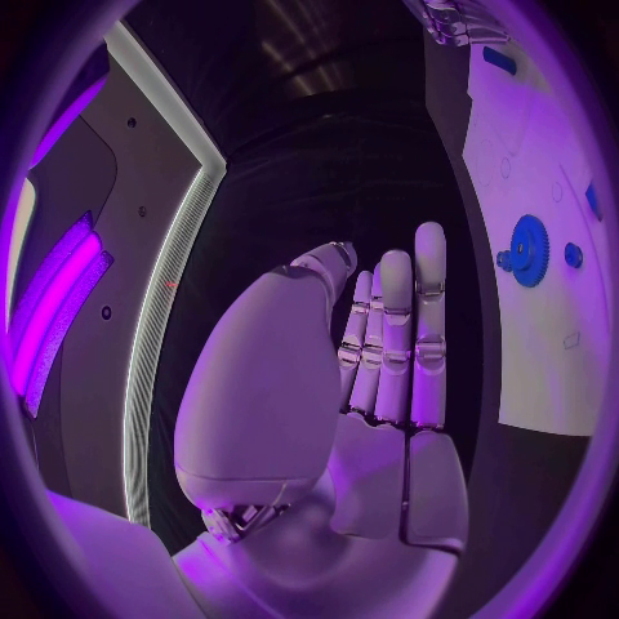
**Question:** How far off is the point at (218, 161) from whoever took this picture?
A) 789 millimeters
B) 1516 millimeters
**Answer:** B

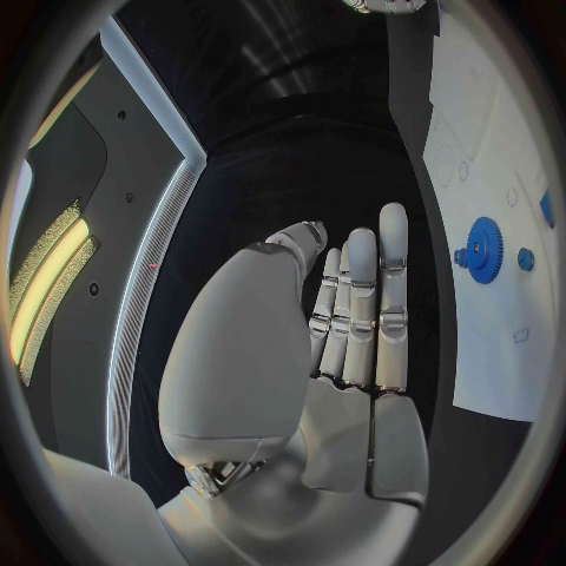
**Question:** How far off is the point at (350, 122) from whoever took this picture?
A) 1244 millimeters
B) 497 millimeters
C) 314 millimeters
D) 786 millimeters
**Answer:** D

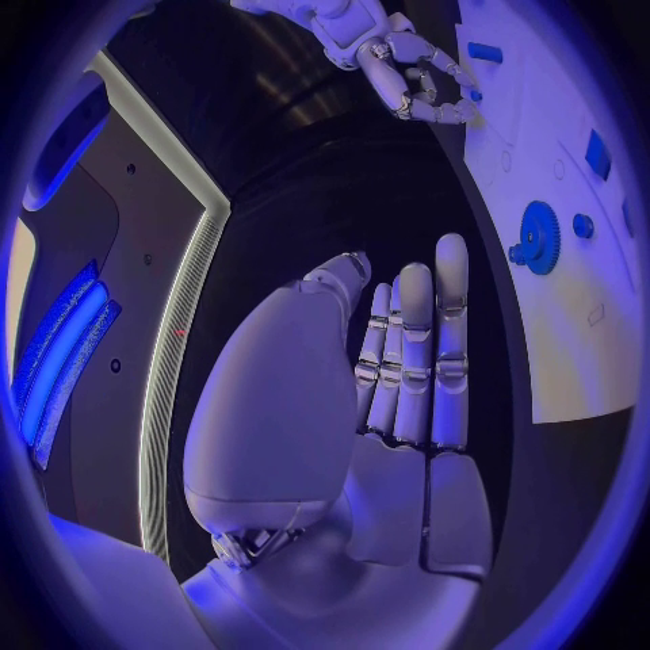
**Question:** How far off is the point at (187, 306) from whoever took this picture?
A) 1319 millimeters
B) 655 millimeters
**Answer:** A

